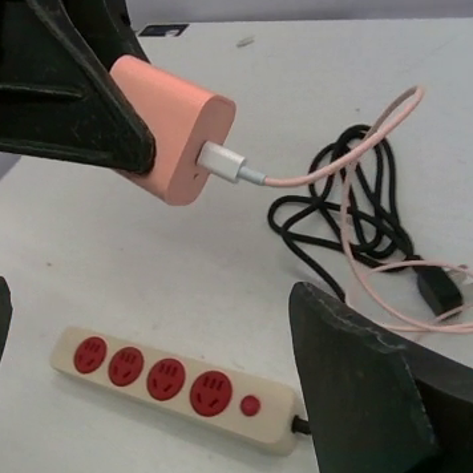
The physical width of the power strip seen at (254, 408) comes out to 1.8 in.
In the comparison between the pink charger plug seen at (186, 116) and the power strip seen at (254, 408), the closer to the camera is the pink charger plug.
